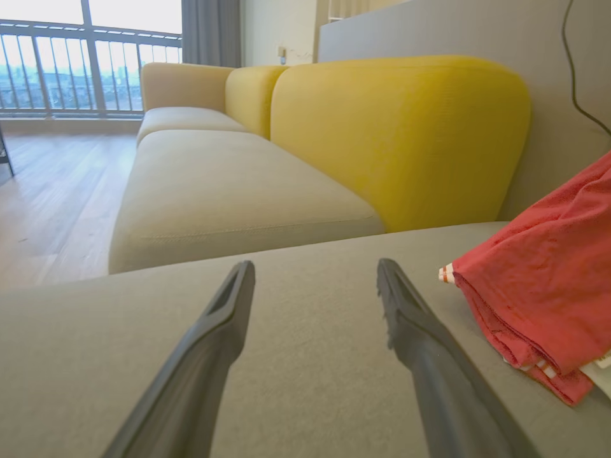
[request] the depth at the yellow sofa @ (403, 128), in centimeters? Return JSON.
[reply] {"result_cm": 70.9}
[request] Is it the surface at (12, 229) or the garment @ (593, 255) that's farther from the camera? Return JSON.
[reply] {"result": "surface at (12, 229)"}
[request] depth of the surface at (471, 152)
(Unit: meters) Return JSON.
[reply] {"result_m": 0.679}
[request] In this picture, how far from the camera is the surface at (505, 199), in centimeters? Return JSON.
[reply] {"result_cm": 80.1}
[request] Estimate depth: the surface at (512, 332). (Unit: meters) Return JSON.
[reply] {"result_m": 0.261}
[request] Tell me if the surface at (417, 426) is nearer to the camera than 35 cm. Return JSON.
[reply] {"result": true}
